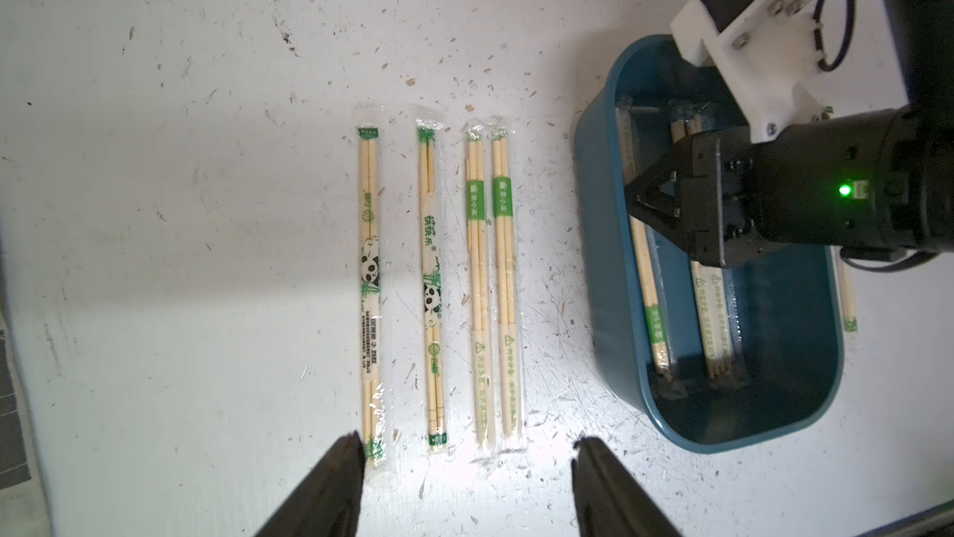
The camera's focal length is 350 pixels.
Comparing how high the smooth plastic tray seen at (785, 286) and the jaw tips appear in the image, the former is higher.
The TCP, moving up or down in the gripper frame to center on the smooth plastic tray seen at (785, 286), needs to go 5.3cm down.
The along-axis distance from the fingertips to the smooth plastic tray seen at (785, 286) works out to 16.7cm.
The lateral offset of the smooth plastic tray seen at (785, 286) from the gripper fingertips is 24.0cm right.
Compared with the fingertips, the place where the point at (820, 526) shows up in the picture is lower.
